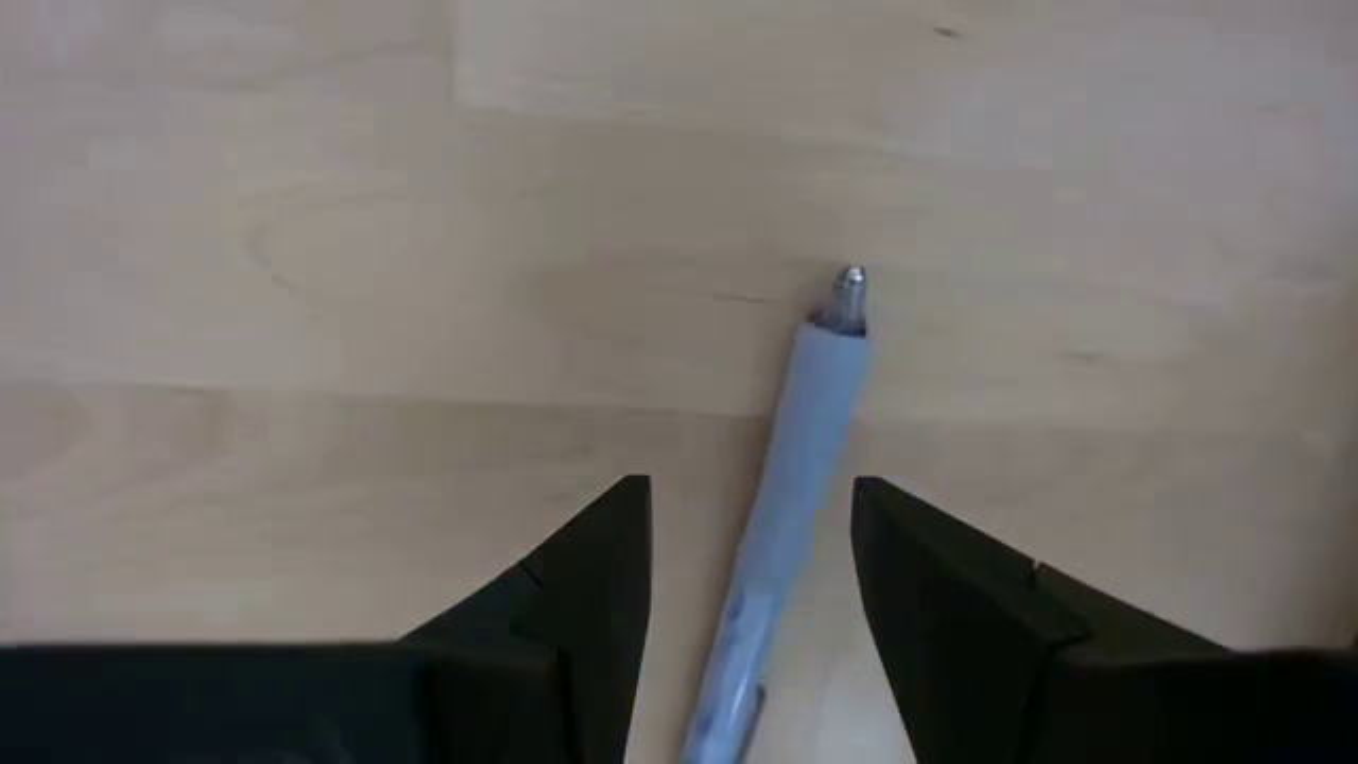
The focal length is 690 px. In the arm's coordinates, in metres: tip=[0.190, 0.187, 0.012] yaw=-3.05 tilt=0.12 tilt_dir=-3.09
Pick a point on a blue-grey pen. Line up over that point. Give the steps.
Blue-grey pen: at (832, 353)
Where the gripper would land: (720, 435)
Offset right in the image ≈ 0.019 m
Offset up in the image ≈ 0.018 m
Image right, in the arm's axes = (cos(yaw), sin(yaw)) = (cos(-3.05), sin(-3.05)) = (-0.996, -0.091)
Image up, in the arm's axes = (-sin(yaw), cos(yaw)) = (0.091, -0.996)
Move = offset right × image right + offset up × image up = 0.019 × (-0.996, -0.091) + 0.018 × (0.091, -0.996) = (-0.017, -0.020) m
New position = tip + move = (0.190, 0.187) + (-0.017, -0.020) = (0.173, 0.167) m
Length of the move = √((-0.017)² + (-0.020)²) = 0.026 m
Lined up to begin with (within 0.02 m)? 0.026 ≥ 0.02, so no
